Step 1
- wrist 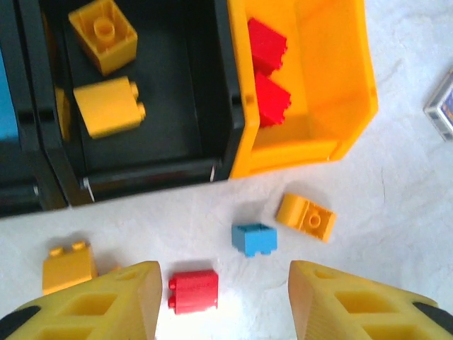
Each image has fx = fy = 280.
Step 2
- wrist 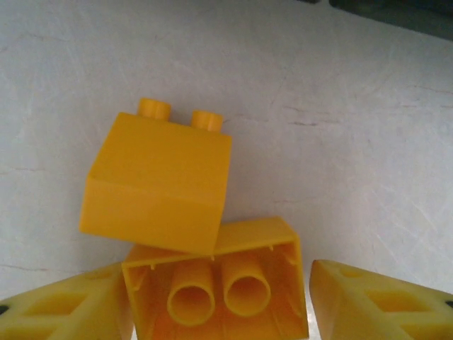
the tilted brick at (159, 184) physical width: 3.1 cm
